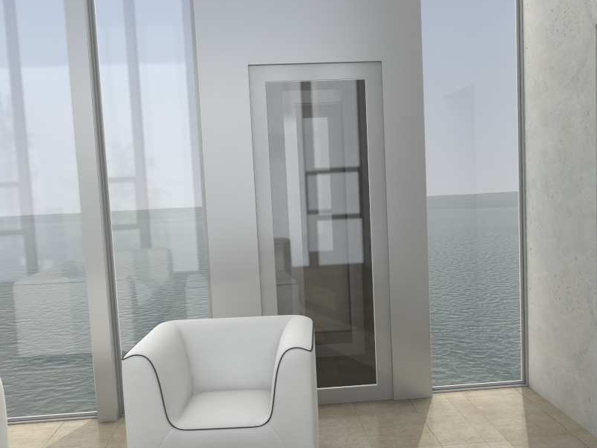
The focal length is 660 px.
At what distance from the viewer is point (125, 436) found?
3.78m

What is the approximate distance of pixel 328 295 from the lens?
13.5 ft

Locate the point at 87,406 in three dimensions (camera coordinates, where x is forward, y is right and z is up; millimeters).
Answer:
(4142, -1313, -1138)

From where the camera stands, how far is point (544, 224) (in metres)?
3.92

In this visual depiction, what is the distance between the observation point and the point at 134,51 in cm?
404

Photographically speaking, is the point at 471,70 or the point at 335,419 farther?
the point at 471,70

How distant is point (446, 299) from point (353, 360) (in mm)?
721

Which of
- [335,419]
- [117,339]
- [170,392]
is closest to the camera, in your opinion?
[170,392]

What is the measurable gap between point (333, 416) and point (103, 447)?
4.31ft

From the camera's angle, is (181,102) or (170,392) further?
(181,102)

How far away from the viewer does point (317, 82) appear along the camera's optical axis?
13.2ft

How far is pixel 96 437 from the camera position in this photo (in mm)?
3784

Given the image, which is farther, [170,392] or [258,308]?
[258,308]

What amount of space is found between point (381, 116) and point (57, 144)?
76.9 inches

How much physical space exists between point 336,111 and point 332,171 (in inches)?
14.4

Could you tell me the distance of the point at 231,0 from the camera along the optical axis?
3939mm

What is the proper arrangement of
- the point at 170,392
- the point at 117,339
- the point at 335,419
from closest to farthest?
the point at 170,392
the point at 335,419
the point at 117,339

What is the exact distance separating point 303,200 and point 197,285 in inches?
33.3

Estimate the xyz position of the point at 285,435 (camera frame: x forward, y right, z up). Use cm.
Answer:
(280, -5, -90)

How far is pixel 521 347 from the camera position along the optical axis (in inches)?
169

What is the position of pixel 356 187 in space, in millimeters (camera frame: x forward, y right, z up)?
(4076, 355, 225)

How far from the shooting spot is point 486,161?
165 inches

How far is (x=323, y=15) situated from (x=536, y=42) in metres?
1.28
